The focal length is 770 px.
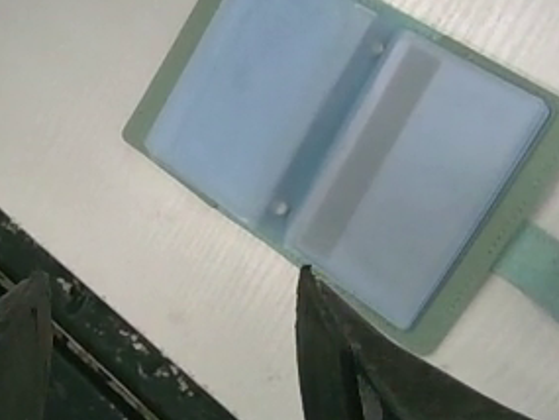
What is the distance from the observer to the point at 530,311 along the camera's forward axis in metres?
0.277

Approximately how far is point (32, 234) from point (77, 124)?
0.192ft

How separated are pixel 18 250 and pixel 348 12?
0.193m

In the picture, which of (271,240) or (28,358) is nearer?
(28,358)

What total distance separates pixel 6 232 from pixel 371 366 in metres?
0.308

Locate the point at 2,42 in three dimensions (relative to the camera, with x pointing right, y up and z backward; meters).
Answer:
(-0.138, 0.084, -0.371)

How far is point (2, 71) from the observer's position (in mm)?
371

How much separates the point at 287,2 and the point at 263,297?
0.120m

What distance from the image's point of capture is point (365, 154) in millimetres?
298

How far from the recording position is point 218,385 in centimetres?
32.4

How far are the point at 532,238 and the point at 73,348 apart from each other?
0.208 m

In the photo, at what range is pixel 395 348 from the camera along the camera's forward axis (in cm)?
10.9

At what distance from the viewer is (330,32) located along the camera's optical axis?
304mm

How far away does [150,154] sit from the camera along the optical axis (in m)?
0.337

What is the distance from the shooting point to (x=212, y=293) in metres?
0.325

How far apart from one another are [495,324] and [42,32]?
0.795 ft

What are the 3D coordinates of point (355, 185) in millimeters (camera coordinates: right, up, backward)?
(29, 9, -299)

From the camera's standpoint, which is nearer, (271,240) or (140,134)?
(271,240)

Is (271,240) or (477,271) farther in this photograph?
(271,240)

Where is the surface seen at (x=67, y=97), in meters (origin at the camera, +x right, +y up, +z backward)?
(-0.100, 0.053, -0.355)

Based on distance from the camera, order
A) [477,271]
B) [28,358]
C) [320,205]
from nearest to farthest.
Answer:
[28,358], [477,271], [320,205]

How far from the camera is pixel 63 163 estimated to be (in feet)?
1.167

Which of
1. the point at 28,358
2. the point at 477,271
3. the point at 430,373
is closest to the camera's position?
the point at 430,373
